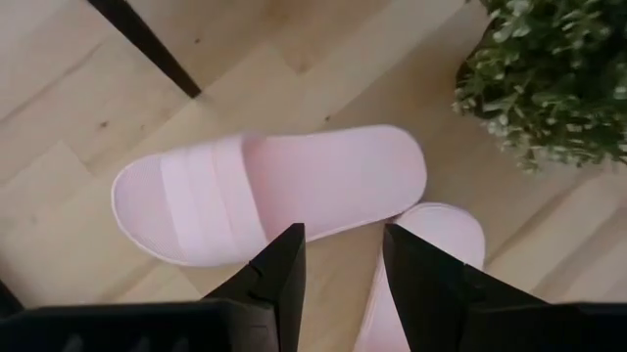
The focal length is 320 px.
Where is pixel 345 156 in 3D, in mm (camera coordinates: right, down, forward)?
(25, -19, 273)

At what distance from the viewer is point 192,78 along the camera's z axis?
0.938ft

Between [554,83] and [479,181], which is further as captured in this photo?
[479,181]

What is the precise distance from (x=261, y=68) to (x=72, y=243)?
226 mm

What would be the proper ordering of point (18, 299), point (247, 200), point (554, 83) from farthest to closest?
1. point (18, 299)
2. point (247, 200)
3. point (554, 83)

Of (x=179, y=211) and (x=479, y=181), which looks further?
(x=479, y=181)

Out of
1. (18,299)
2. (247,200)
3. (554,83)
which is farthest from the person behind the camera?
(18,299)

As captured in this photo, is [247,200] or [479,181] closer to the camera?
[247,200]

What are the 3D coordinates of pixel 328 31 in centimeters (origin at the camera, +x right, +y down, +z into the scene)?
(1.2, -13.7, 29.2)

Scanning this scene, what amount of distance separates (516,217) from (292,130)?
21.9cm

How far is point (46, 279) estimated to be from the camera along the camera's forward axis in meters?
0.270

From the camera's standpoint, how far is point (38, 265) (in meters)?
0.271

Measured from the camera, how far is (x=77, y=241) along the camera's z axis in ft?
0.897

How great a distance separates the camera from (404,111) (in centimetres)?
29.0

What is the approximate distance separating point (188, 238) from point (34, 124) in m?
0.189

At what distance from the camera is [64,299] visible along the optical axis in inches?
10.62

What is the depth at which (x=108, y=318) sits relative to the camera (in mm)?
35

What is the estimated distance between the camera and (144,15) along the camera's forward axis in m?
0.287

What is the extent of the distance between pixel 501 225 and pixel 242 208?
0.756 ft

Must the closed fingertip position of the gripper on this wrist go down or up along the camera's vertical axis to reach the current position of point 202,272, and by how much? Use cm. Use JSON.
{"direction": "down", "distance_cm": 6.2}

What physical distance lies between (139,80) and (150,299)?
0.194 metres

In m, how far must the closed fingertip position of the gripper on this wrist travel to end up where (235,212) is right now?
0.126

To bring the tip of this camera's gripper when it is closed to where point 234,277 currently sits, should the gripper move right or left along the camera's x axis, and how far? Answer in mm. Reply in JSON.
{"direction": "left", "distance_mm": 28}

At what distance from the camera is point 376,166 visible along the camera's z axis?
0.267 m

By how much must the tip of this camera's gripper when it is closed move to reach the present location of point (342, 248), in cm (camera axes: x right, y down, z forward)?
(1.3, 4.3, 17.2)

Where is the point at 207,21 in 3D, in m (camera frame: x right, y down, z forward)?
(-0.100, -0.145, 0.289)

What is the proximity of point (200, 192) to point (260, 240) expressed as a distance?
5.3cm
